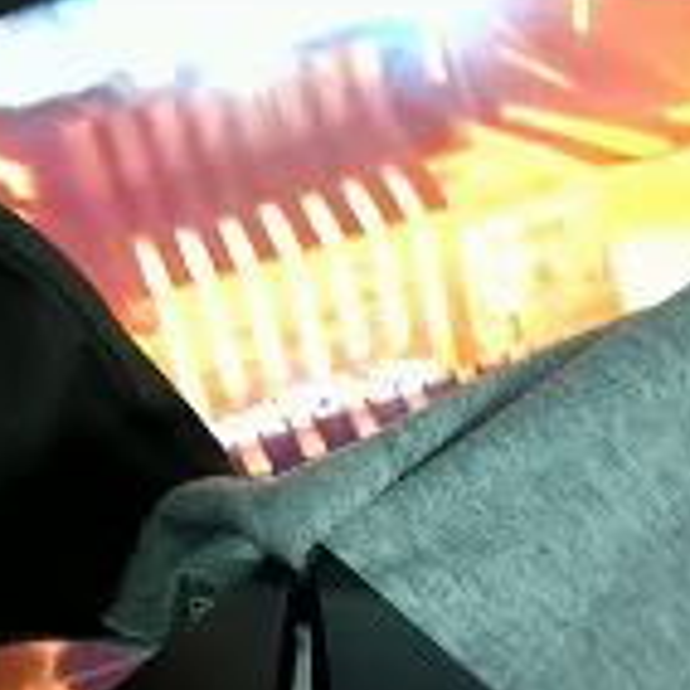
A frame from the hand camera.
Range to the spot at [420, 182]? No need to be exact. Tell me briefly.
Along the camera's viewing axis, the spot at [420, 182] is 0.27 metres out.
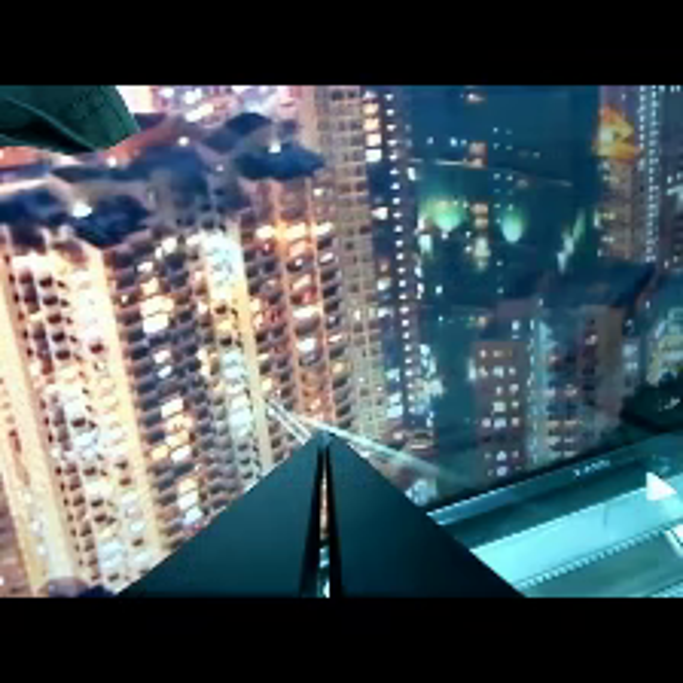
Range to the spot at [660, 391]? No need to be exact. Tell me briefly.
Along the camera's viewing axis, the spot at [660, 391] is 0.49 metres out.
